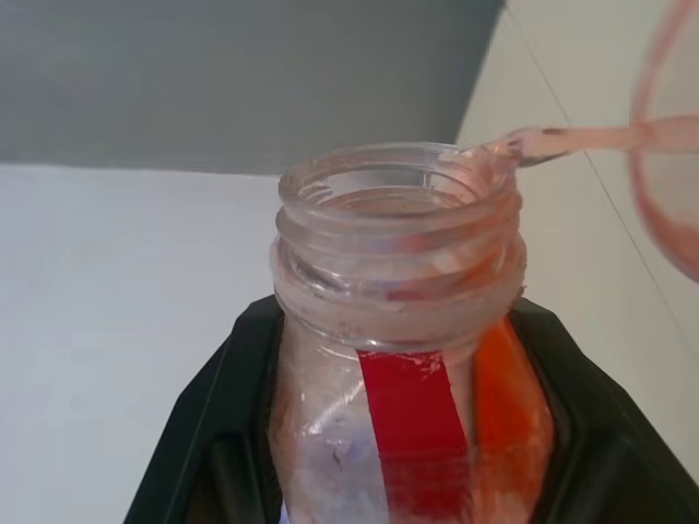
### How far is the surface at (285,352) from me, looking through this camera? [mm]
70mm

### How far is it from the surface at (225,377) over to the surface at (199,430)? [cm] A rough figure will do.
1cm

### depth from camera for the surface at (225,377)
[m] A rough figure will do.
0.07m

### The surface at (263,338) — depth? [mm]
71mm

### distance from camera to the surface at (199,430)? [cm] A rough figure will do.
6cm

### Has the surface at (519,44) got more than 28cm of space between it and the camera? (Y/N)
Y

